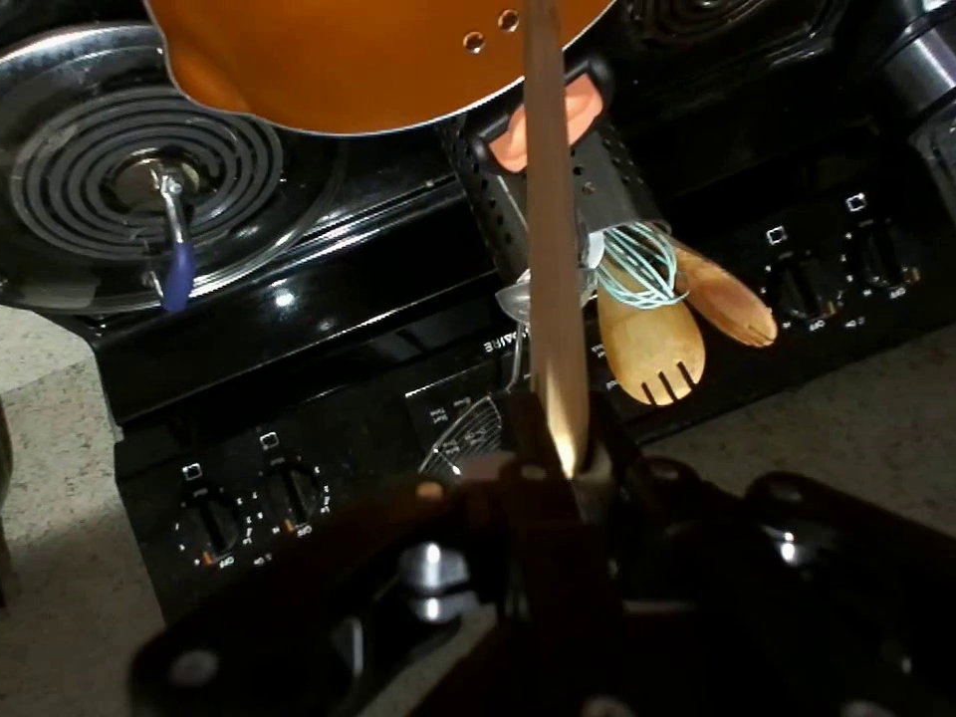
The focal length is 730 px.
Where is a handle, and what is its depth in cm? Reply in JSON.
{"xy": [178, 285], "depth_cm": 49.5}
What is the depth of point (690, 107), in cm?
67.8
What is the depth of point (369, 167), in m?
0.612
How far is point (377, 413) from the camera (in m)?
0.631
